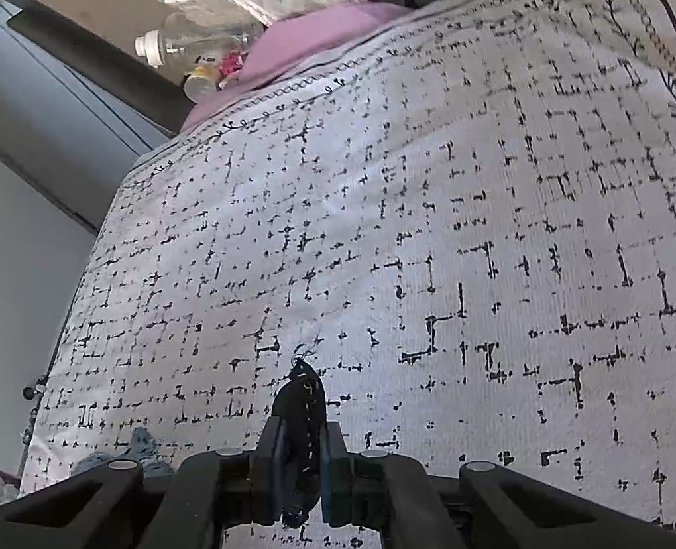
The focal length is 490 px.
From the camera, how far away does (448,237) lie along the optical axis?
1.020 ft

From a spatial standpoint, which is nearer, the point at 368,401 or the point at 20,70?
the point at 368,401

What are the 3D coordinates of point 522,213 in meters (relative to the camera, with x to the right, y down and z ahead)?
(0.114, -0.039, 0.291)

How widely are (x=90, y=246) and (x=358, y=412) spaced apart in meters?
1.636

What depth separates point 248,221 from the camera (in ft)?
1.537

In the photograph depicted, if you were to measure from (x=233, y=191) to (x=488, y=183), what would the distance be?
0.911ft

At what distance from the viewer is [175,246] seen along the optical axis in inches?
20.06

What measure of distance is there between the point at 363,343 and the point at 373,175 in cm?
15.3

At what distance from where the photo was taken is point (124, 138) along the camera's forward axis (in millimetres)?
1314

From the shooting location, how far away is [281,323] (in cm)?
35.5

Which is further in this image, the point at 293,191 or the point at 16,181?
the point at 16,181

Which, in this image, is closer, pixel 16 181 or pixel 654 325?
pixel 654 325

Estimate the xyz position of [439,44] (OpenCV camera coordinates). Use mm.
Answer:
(101, -225, 441)

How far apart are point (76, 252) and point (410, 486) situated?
5.762 ft

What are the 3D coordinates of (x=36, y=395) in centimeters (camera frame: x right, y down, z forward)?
(-91.2, 35.6, 127.2)

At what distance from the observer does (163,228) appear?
54.1 centimetres

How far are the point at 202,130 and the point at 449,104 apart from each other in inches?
13.65

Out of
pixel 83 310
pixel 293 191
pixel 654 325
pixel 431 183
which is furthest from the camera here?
pixel 83 310

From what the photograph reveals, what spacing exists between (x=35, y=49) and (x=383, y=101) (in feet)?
3.686

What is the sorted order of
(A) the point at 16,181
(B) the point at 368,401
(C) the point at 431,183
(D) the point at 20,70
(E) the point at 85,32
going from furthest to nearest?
(A) the point at 16,181
(D) the point at 20,70
(E) the point at 85,32
(C) the point at 431,183
(B) the point at 368,401

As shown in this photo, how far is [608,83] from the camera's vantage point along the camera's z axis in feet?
1.040

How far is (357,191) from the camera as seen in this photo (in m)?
0.398

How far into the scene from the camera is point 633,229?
0.248m
